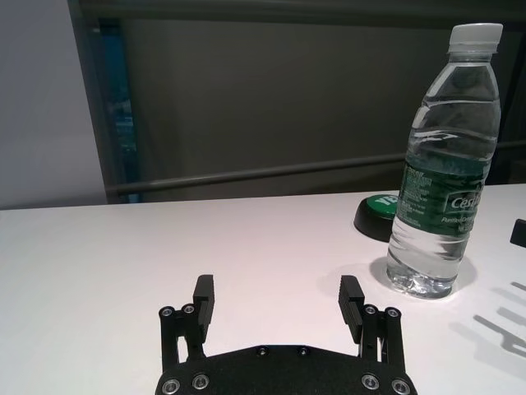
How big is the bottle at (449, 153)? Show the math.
Real size ≈ 22.8 cm
Opposite edges: (421, 296), (476, 24)
Size in pixels = √((476 − 421)² + (296 − 24)²) = 278 px
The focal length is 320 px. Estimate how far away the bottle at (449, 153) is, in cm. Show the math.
Distance from the camera = focal length × real size ÷ size in pixels = 320 × 22.8 ÷ 278 = 26.2 cm
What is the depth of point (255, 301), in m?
0.298
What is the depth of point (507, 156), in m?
1.269
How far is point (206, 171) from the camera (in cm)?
94.9
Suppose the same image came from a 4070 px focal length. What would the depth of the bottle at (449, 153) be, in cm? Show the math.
Distance from the camera = focal length × real size ÷ size in pixels = 4070 × 22.8 ÷ 278 = 333.8 cm
